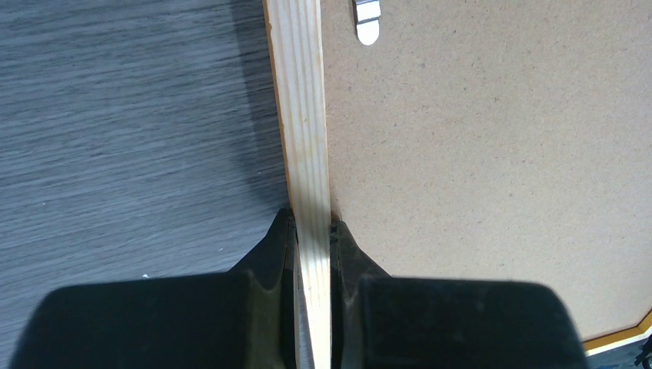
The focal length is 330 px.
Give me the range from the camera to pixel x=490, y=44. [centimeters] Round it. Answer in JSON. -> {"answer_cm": 13}
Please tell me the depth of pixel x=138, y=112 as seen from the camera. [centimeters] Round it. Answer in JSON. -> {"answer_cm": 11}
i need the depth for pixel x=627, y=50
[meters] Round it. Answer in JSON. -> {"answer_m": 0.14}
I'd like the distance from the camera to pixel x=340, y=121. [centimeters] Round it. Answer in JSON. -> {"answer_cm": 13}
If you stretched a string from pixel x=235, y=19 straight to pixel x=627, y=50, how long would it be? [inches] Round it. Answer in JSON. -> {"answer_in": 6}
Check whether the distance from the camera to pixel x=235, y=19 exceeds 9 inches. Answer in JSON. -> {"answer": false}
